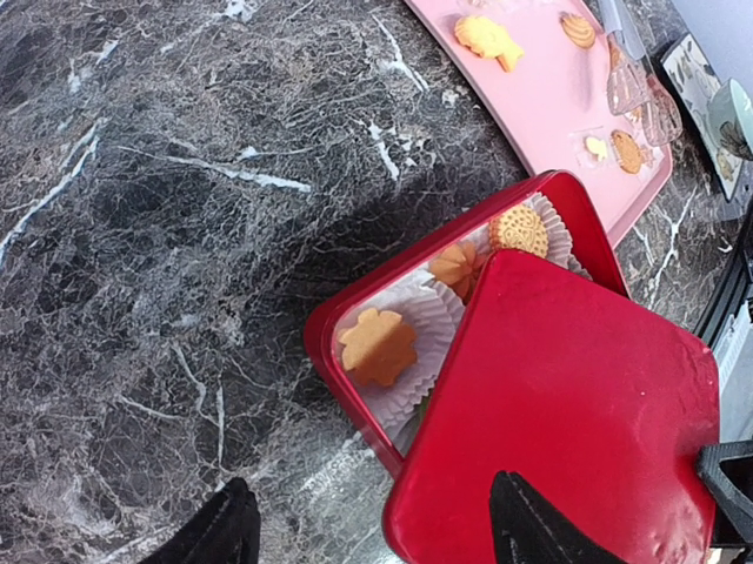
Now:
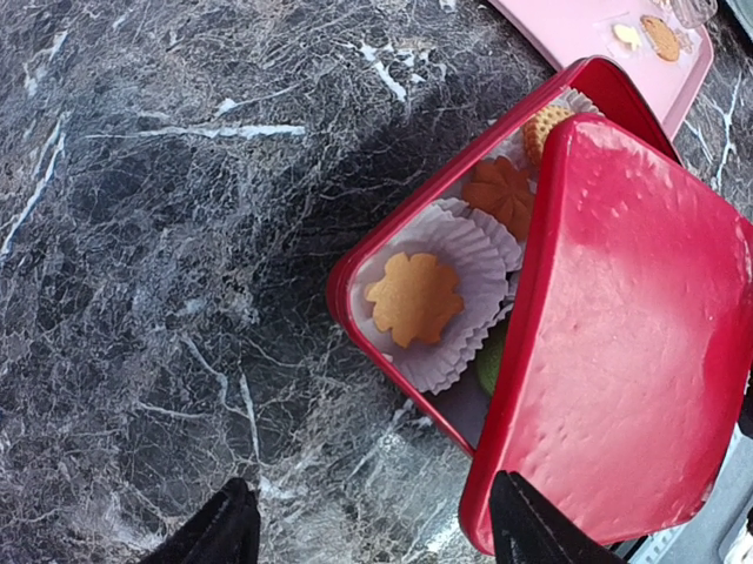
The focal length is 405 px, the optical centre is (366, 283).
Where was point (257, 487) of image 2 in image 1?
[214, 489]
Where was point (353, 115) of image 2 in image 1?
[352, 184]
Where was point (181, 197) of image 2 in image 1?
[195, 224]
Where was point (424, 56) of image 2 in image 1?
[419, 144]
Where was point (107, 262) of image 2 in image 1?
[117, 265]
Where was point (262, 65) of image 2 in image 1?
[285, 123]
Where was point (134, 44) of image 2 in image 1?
[177, 73]
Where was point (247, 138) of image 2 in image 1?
[261, 185]
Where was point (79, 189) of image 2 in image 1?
[103, 193]
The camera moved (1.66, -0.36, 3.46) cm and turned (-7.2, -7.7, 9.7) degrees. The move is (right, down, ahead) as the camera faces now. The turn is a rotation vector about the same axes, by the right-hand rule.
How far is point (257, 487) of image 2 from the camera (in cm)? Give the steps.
In image 1: (214, 489)
Lens distortion: too large to triangulate
Depth by eye ≈ 18.4 cm
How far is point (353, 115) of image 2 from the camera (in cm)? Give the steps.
In image 1: (352, 184)
Lens distortion: too large to triangulate
Depth by eye ≈ 18.9 cm
